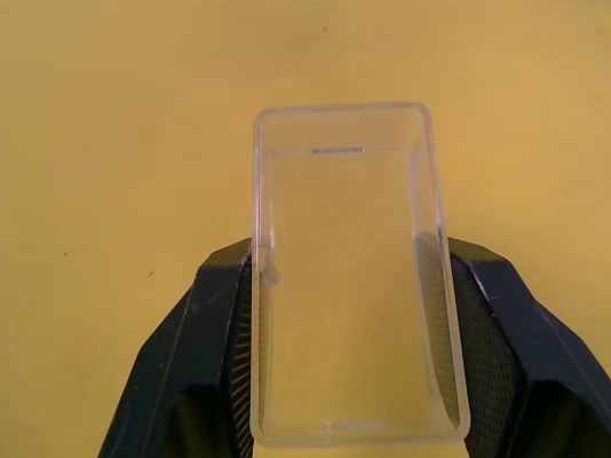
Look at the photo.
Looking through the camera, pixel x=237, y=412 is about 6.6 centimetres away.
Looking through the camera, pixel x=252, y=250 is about 8.5 centimetres away.
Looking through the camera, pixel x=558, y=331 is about 6.4 centimetres away.
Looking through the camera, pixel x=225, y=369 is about 6.2 centimetres away.
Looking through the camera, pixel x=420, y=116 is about 10.6 centimetres away.
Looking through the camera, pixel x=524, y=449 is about 6.3 centimetres away.
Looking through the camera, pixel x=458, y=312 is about 7.9 centimetres away.
